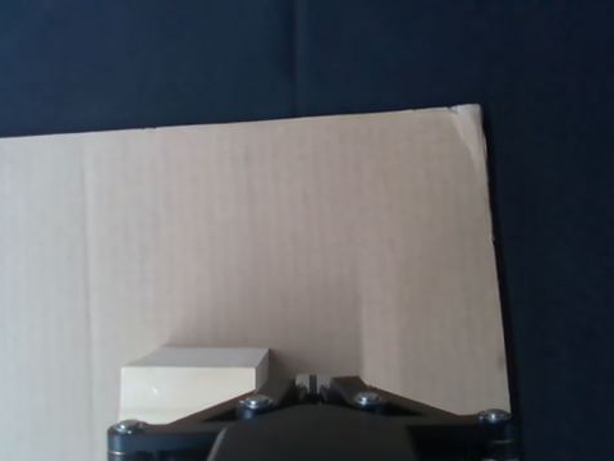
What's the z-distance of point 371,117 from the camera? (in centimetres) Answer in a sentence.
Point 371,117 has a depth from the camera of 32.8 centimeters.
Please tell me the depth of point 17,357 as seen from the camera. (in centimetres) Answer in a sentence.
The z-distance from the camera to point 17,357 is 32.5 centimeters.
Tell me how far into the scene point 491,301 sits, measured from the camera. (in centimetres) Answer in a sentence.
From the viewpoint of this photo, point 491,301 is 31.7 centimeters away.
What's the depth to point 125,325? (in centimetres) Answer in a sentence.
In camera coordinates, point 125,325 has a depth of 32.4 centimeters.
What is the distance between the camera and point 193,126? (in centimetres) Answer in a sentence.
From the viewpoint of this photo, point 193,126 is 33.2 centimeters away.
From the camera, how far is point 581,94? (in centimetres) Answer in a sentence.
From the look of it, point 581,94 is 32.7 centimeters from the camera.
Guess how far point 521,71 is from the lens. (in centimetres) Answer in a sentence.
Measured from the camera, point 521,71 is 33.0 centimeters away.
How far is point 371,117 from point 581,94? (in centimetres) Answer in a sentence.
The distance from point 371,117 to point 581,94 is 12.1 centimeters.
